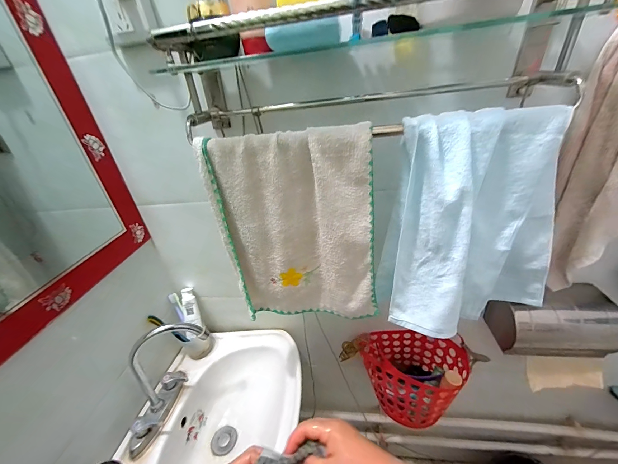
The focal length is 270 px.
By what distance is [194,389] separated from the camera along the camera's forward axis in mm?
692

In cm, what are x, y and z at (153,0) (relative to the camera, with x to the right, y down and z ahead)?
(-24.9, -37.0, 42.5)

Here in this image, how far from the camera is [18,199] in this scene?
2.157 feet

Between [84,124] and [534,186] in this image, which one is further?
[84,124]

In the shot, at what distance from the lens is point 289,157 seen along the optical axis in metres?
0.39

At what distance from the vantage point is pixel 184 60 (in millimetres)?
393

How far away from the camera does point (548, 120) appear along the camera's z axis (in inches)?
13.00

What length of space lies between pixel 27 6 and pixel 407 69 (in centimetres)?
61.9

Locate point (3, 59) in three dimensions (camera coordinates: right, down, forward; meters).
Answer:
(-0.541, -0.304, 0.469)

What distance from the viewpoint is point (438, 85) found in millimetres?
442

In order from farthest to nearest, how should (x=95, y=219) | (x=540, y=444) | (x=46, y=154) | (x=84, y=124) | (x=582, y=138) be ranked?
(x=540, y=444), (x=95, y=219), (x=46, y=154), (x=84, y=124), (x=582, y=138)

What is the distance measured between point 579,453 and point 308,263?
1.20m

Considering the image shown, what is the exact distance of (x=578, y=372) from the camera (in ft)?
1.98

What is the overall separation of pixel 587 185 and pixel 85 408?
1.01 metres

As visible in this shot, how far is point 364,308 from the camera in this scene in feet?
1.68

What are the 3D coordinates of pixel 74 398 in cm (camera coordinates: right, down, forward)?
(-45.4, 32.1, 51.3)

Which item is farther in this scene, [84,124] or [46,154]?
[46,154]

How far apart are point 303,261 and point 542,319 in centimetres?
50.8

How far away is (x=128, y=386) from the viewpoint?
623 mm

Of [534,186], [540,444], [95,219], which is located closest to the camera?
[534,186]

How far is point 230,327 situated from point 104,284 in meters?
0.40

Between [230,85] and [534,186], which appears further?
[230,85]

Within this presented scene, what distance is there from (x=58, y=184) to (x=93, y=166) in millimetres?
279
